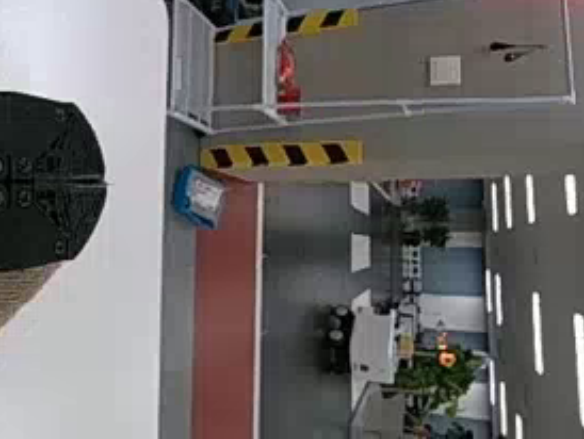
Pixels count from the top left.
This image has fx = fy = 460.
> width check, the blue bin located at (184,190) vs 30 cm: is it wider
nope
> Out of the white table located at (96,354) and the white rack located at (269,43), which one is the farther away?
The white rack lies farther out.
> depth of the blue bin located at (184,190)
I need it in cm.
205.1 cm from the camera.
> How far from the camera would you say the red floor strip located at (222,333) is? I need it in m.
It's roughly 2.506 m from the lens.
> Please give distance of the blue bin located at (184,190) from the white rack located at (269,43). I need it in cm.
Looks like 73.1 cm.
